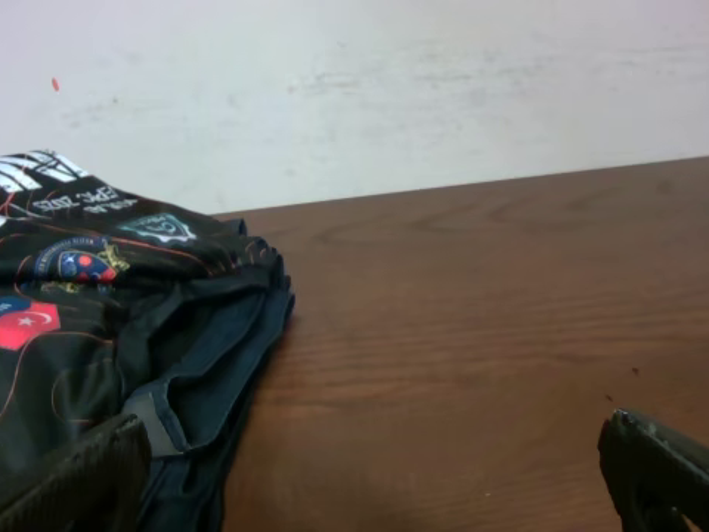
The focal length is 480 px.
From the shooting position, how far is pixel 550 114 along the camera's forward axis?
613 mm

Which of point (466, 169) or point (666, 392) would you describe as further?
point (466, 169)

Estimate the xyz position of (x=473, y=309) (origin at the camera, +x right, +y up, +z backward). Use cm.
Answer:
(10.3, -3.7, -40.9)

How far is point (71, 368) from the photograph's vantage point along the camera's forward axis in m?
0.23

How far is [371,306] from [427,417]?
0.13m

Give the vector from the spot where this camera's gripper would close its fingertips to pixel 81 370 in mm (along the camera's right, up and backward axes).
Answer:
(-132, -15, -135)

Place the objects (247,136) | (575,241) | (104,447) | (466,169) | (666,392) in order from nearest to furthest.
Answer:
(104,447)
(666,392)
(575,241)
(247,136)
(466,169)

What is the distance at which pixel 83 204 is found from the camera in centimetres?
33.3

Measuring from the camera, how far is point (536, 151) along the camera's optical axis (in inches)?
25.03

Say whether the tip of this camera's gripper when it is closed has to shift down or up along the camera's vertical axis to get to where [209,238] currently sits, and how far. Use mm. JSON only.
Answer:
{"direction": "up", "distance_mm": 53}

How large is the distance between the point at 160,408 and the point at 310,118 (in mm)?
407

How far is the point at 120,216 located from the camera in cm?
32.8

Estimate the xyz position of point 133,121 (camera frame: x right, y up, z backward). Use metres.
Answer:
(-0.239, 0.156, -0.529)

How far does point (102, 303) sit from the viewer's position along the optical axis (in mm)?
269

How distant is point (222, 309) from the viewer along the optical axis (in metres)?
0.34

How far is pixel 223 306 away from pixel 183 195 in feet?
0.94

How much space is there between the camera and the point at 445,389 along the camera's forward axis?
33.3 centimetres

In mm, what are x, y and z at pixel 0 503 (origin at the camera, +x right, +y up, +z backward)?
(-45, -30, -62)

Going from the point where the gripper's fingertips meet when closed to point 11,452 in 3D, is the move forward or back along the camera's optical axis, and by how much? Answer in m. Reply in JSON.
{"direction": "forward", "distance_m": 0.116}

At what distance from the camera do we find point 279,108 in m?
0.55

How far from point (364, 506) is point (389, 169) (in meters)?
0.43

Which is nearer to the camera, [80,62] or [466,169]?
[80,62]

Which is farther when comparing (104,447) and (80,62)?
(80,62)

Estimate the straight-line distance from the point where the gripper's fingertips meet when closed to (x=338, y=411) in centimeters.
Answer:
23.7

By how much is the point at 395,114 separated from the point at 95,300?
0.41m

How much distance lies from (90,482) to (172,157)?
52.7 centimetres

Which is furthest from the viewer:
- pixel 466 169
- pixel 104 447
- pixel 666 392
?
pixel 466 169
